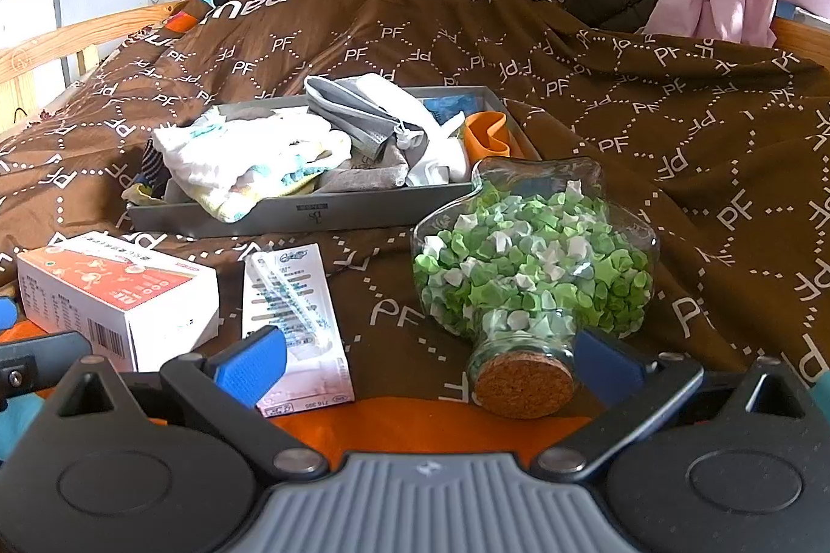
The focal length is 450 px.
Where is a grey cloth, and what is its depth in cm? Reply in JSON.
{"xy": [362, 173], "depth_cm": 32.6}
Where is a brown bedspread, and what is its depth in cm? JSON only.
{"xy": [774, 186], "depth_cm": 26.7}
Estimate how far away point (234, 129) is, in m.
0.316
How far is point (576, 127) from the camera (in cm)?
48.2
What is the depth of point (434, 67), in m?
0.619
